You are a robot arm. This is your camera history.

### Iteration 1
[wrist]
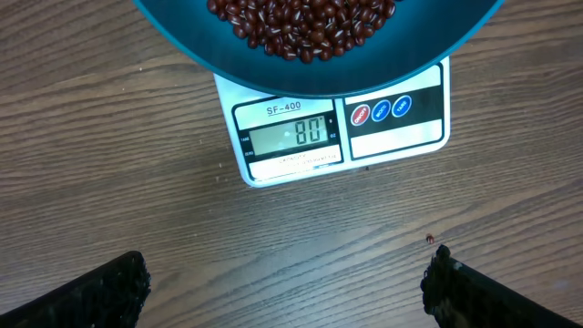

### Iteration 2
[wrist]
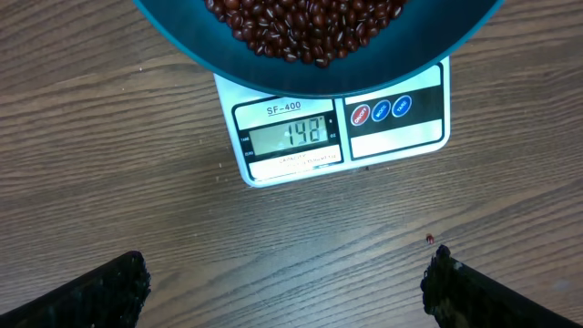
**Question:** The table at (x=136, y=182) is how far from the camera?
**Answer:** 227 millimetres

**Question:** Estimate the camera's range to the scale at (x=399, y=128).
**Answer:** 208 millimetres

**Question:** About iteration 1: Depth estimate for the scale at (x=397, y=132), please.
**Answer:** 209 millimetres

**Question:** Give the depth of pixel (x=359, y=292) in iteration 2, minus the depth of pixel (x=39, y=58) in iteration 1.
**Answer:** 50 millimetres

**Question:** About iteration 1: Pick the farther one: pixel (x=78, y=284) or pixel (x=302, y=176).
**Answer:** pixel (x=302, y=176)

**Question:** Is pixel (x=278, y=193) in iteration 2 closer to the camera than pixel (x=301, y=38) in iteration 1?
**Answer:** no

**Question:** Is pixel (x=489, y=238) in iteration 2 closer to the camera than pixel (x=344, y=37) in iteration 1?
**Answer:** no

